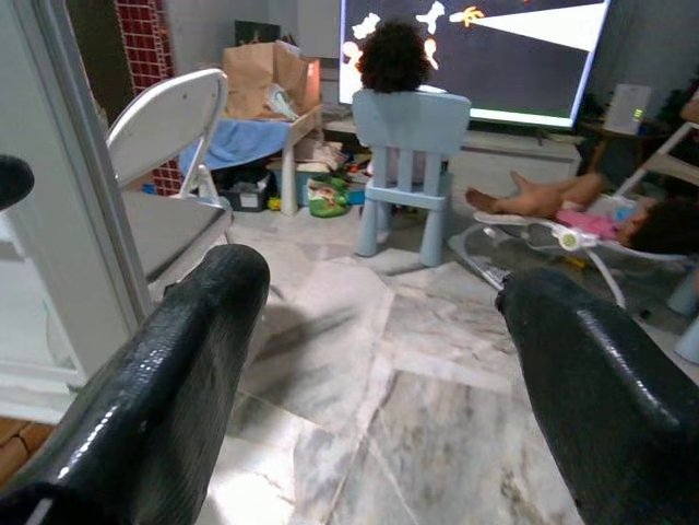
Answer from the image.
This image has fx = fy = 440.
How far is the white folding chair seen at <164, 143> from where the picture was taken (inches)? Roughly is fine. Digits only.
33
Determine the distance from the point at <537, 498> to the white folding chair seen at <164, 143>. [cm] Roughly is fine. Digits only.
103
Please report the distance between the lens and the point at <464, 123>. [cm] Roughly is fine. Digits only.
127
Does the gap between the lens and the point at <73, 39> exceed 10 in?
yes
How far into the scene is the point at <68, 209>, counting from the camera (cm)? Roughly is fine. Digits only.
51
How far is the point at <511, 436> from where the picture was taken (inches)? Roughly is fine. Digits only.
40
